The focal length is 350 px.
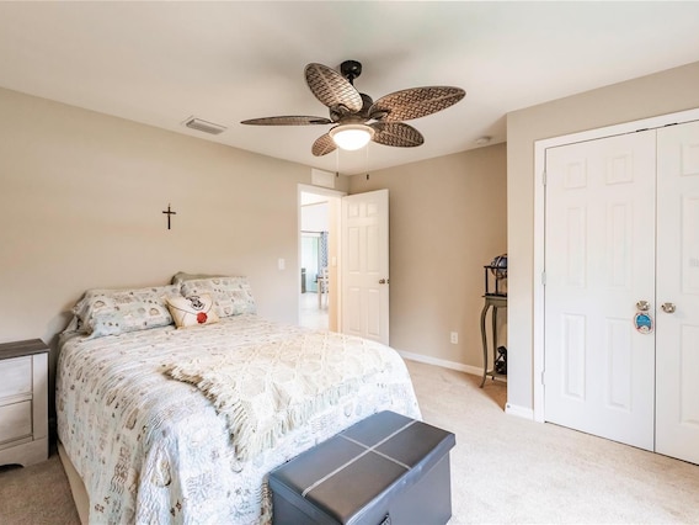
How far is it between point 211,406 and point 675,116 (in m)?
3.08

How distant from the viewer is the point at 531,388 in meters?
2.79

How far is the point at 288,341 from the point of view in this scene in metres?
2.13

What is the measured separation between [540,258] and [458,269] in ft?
4.14

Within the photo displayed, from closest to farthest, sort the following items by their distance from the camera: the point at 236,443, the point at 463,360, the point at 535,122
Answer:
the point at 236,443 → the point at 535,122 → the point at 463,360

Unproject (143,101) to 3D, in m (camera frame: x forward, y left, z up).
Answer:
(2.51, 1.52, 1.18)

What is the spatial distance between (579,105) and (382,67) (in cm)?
153

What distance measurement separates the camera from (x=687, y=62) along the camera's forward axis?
2163 mm

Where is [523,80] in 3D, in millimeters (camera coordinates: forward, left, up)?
(2330, -1147, 1200)

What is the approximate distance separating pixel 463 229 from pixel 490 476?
2.51m

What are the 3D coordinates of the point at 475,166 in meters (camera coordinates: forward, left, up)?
(3.79, -1.36, 1.03)

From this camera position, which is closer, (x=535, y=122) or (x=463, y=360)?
(x=535, y=122)

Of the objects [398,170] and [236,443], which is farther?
[398,170]

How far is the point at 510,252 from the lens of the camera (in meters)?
2.88

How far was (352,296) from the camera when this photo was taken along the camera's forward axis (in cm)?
472

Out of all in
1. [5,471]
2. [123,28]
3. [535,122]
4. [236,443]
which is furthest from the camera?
[535,122]

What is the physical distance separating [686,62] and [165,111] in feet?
11.5

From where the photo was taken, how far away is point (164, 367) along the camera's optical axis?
5.44 feet

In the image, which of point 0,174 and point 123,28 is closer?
point 123,28

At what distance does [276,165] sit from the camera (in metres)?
3.96

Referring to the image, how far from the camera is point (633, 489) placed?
76.2 inches

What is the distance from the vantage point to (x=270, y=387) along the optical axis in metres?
1.46

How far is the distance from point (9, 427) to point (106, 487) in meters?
1.31
